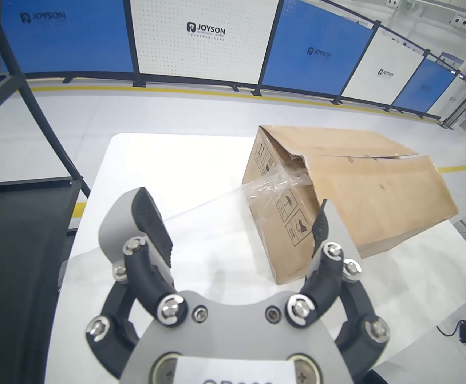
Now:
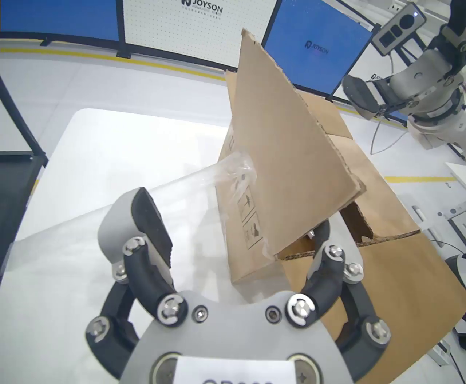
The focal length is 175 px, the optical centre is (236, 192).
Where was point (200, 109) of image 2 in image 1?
[212, 125]
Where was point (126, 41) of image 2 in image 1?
[141, 71]
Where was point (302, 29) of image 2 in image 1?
[303, 37]
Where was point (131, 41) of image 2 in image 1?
[145, 71]
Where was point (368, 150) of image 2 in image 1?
hidden
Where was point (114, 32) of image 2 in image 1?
[128, 64]
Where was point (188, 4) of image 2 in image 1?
[193, 31]
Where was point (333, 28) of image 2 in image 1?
[333, 31]
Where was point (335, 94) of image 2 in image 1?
[343, 94]
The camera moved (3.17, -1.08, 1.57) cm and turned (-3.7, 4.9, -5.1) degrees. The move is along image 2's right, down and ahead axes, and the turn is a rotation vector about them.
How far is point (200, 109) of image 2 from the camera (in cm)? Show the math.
In image 1: (212, 125)
Lens distortion: small
With the camera's turn undone = (212, 125) rotated by (3.7, -4.9, 5.1) degrees = (203, 108)
Disparity in x = 203 - 200 = 3 px, too small to triangulate
Depth by eye ~ 165.4 cm
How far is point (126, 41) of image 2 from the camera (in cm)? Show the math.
In image 1: (141, 71)
Lens distortion: too large to triangulate
Depth by eye ~ 166.5 cm
